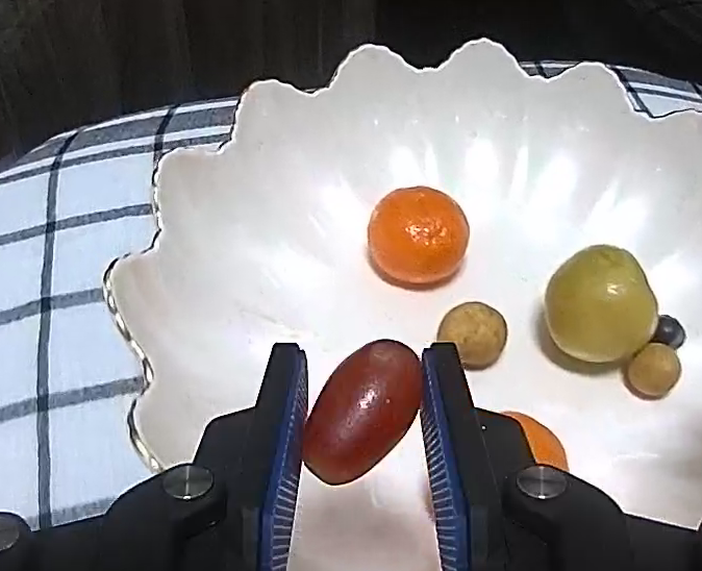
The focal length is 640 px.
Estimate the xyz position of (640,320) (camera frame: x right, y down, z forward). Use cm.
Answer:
(11.3, 1.6, 23.4)

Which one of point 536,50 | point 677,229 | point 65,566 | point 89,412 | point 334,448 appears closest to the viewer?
point 65,566

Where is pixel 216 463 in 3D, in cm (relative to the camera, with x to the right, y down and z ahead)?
(-1.9, 2.5, 8.5)

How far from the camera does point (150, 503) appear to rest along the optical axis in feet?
0.240

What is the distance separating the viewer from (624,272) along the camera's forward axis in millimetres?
234

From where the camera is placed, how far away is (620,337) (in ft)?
0.772

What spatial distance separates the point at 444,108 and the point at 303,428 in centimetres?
24.2

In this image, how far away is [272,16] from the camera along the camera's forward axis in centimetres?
58.2

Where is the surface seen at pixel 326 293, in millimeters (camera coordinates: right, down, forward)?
(-11, 4, 287)

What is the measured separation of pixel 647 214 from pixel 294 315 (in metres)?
0.180

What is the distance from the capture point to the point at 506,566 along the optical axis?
0.068 m

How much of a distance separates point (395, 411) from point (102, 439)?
0.170 m

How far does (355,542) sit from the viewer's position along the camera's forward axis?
0.197 m

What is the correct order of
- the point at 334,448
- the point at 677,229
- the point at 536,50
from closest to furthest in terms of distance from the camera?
the point at 334,448 < the point at 677,229 < the point at 536,50

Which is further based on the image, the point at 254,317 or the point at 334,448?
the point at 254,317

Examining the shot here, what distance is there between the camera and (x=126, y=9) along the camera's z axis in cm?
44.4

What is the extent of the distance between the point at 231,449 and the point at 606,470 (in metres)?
0.188

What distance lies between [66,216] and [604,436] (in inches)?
11.18

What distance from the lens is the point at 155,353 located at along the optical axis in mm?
209

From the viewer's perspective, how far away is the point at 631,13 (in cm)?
47.1

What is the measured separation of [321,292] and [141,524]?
219mm

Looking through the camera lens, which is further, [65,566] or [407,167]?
[407,167]

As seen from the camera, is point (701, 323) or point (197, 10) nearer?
point (701, 323)
